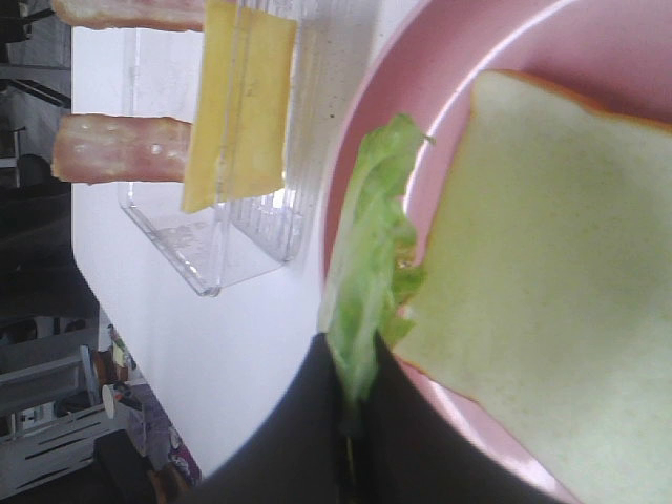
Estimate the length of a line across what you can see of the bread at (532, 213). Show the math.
Actual span ≈ 10.8 cm
Edges: (532, 79), (532, 453)
Span in pixels = 453 − 79 = 374 px
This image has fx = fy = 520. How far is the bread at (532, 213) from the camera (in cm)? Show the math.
Depth = focal length × actual span ÷ span in pixels = 520 × 10.8 ÷ 374 = 15.0 cm
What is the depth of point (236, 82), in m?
0.220
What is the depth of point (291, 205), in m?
0.283
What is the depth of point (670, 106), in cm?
13.9
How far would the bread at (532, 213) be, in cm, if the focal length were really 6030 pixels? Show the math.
Depth = focal length × actual span ÷ span in pixels = 6030 × 10.8 ÷ 374 = 174.1 cm
